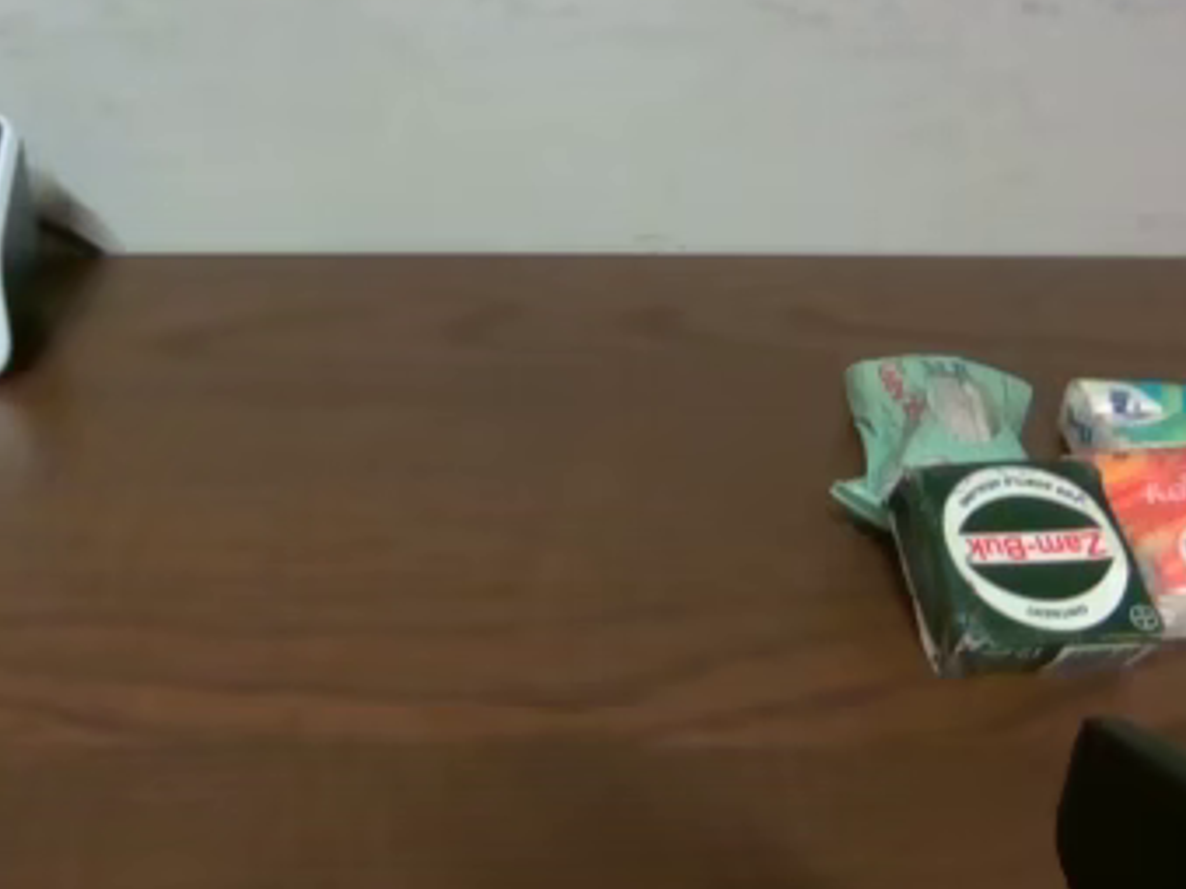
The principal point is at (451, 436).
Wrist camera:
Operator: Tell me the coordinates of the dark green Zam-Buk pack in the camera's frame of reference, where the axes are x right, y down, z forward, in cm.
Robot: (17.1, 4.2, 33.6)
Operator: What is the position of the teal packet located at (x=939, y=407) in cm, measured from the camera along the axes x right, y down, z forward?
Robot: (17.9, -1.1, 41.7)
